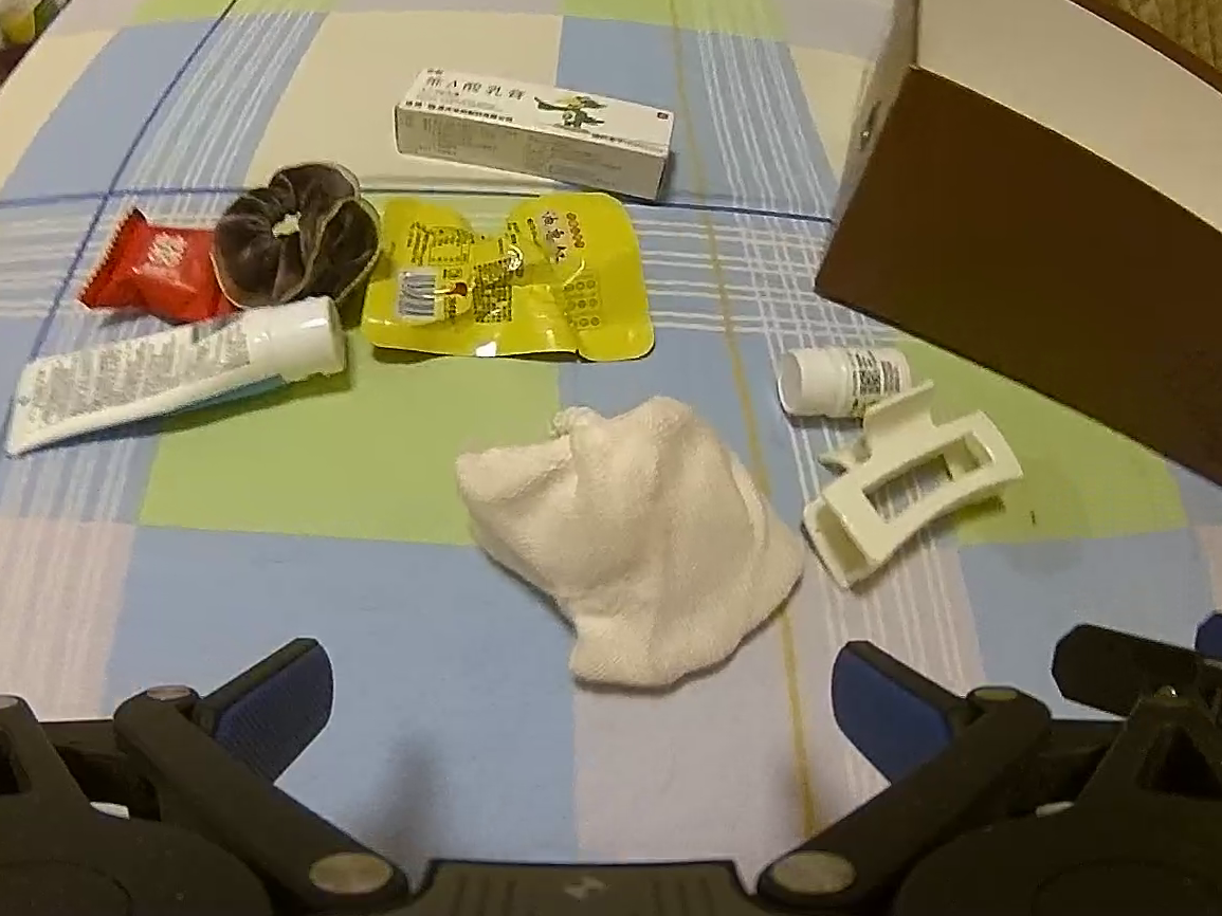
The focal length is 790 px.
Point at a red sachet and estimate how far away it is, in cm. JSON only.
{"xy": [156, 268], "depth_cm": 27.1}
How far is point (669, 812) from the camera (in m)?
0.215
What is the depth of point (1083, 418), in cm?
31.9
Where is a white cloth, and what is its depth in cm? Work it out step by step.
Pixel: (637, 520)
Endpoints: (544, 591), (733, 456)
Size in the image = √((733 - 544)² + (591 - 456)²) = 232 px
Actual size ≈ 6.5 cm
Depth = focal length · actual size / size in the image = 790 · 6.5 / 232 = 22.1 cm
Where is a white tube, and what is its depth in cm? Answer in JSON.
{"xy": [225, 358], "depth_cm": 25.2}
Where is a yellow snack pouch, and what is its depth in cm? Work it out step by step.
Pixel: (561, 281)
Endpoints: (374, 277), (642, 277)
Size in the image = 642 - 374 = 268 px
Actual size ≈ 10.4 cm
Depth = focal length · actual size / size in the image = 790 · 10.4 / 268 = 30.7 cm
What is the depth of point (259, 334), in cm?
25.5
